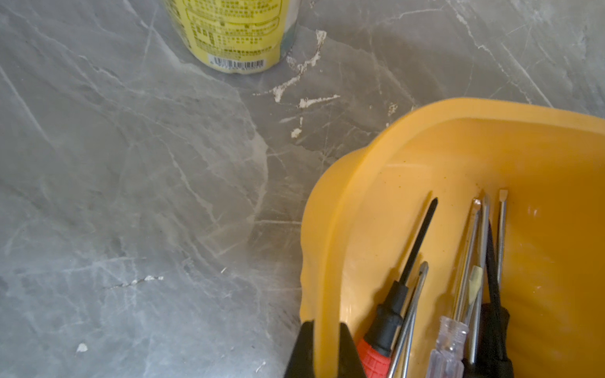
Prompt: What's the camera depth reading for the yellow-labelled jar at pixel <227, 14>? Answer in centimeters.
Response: 11.5 cm.

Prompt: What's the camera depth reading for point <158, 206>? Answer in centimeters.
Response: 14.9 cm.

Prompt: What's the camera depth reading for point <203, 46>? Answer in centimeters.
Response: 14.2 cm.

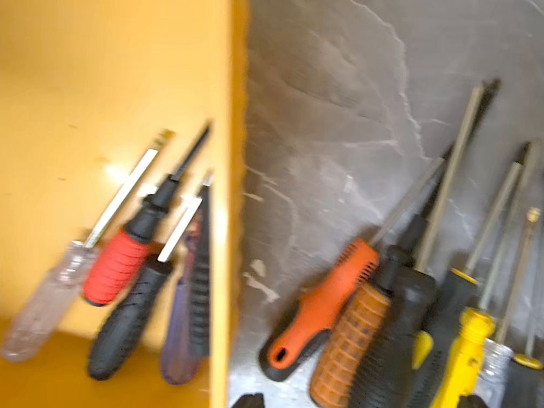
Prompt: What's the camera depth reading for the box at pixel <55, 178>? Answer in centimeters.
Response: 22.2 cm.

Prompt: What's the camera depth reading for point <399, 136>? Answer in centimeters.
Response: 19.5 cm.

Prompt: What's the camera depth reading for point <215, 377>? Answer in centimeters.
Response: 15.1 cm.

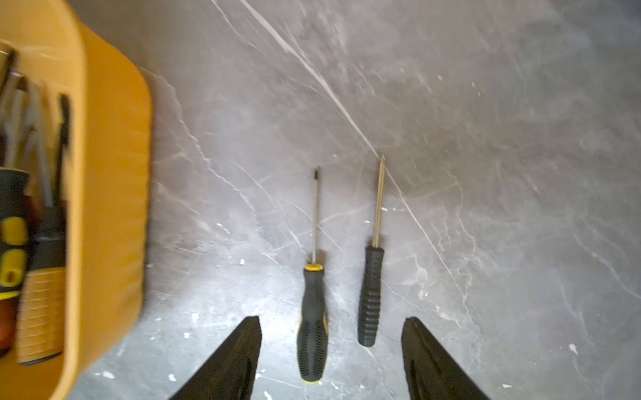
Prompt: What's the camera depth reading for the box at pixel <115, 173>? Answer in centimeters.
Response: 14.5 cm.

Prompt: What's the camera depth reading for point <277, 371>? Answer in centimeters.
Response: 19.6 cm.

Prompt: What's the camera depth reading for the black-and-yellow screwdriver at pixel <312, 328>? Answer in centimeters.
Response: 17.4 cm.

